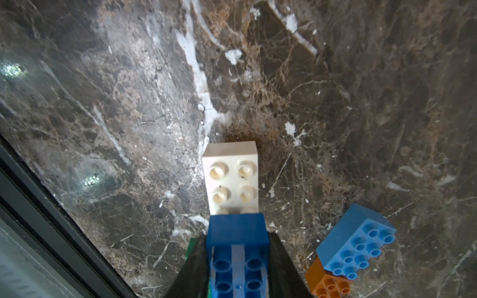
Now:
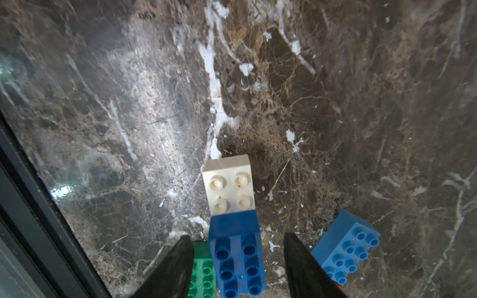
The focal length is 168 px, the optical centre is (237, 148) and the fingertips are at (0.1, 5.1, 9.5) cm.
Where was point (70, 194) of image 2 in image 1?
[74, 199]
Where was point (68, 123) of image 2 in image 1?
[58, 132]
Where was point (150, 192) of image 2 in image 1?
[148, 194]
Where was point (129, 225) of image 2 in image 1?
[133, 225]
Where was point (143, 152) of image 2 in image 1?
[135, 155]
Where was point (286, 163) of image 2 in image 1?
[286, 158]
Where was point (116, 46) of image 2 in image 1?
[89, 46]
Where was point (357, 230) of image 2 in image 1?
[368, 226]
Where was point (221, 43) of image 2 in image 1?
[202, 28]
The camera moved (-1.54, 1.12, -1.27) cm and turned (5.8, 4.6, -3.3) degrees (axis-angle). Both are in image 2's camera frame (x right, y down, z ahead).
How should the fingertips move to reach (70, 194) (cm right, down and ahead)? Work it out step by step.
In image 1: (74, 199)
Lens distortion: small
Corrected for the turn = (74, 199) rotated by (-5.8, -4.6, 3.3) degrees = (35, 213)
Parallax in x = 35 - 70 = -35 px
Pixels from centre = 35 - 237 = -202 px
Depth = (focal length * move right - pixels from centre * move ahead) / parallax = (168 * (-1.54) - (-202) * (-1.27)) / (-35) = (-258.72 - 256.54) / (-35) = -515.26 / (-35) = 14.7 cm
Right of the camera: about -14.7 cm
Down from the camera: about 3.7 cm
From the fingertips = (right, down, depth) - fingertips = (-14.7, 3.7, 14.7) - (0.1, 5.1, 9.5) = (-14.8, -1.4, 5.2) cm
Between the fingers? no
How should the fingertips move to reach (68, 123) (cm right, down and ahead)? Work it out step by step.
In image 1: (58, 132)
Lens distortion: small
Corrected for the turn = (58, 132) rotated by (-5.8, -4.6, 3.3) degrees = (29, 137)
Parallax in x = 29 - 68 = -39 px
Pixels from centre = 29 - 237 = -208 px
Depth = (focal length * move right - pixels from centre * move ahead) / parallax = (168 * (-1.54) - (-208) * (-1.27)) / (-39) = (-258.72 - 264.16) / (-39) = -522.88 / (-39) = 13.4 cm
Right of the camera: about -13.6 cm
Down from the camera: about -1.9 cm
From the fingertips = (right, down, depth) - fingertips = (-13.6, -1.9, 13.4) - (0.1, 5.1, 9.5) = (-13.7, -7.0, 3.9) cm
Between the fingers? no
